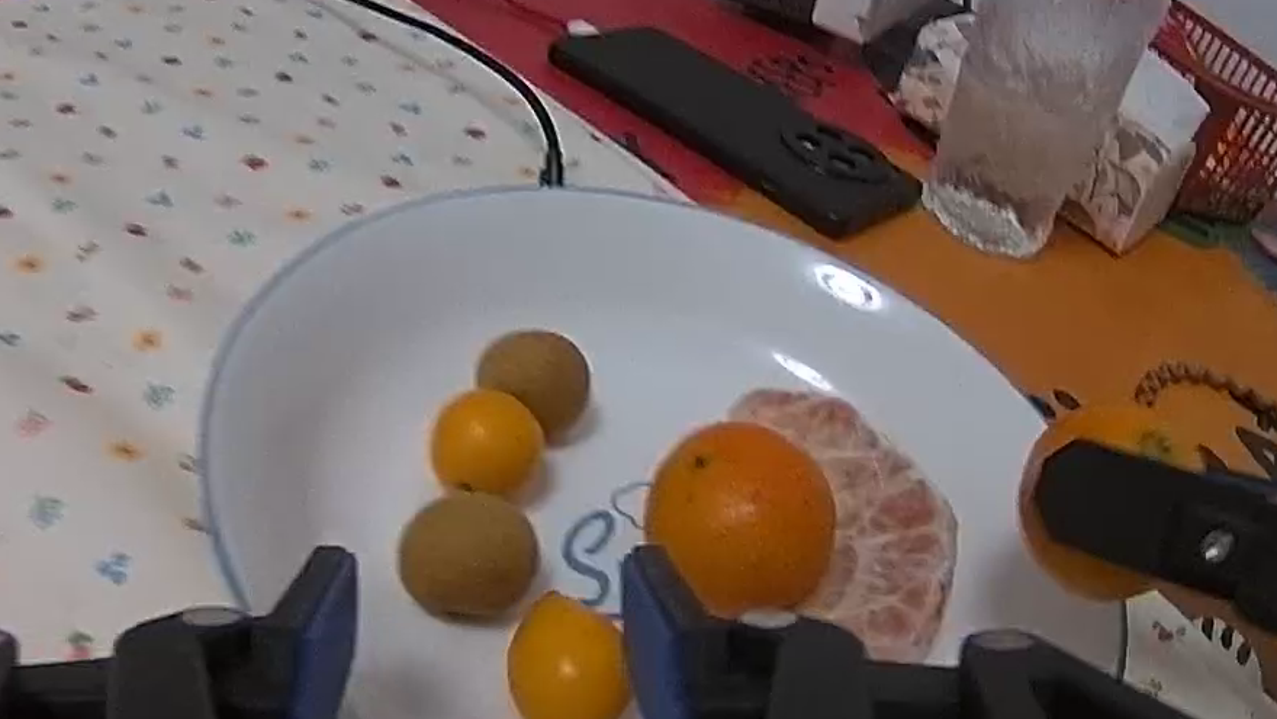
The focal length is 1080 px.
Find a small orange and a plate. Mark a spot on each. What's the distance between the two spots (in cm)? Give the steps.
Small orange: at (737, 509), depth ≈ 20.9 cm
Plate: at (681, 305), depth ≈ 29.1 cm
Offset across the image ≈ 4.1 cm
Depth offset = 29.1 - 20.9 = 8.2 cm
Total distance = sqrt(offset across the image^2 + depth offset^2) = sqrt(4.1^2 + 8.2^2) = 9.2 cm
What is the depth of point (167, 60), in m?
0.40
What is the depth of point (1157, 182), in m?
0.42
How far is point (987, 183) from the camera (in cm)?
39.4
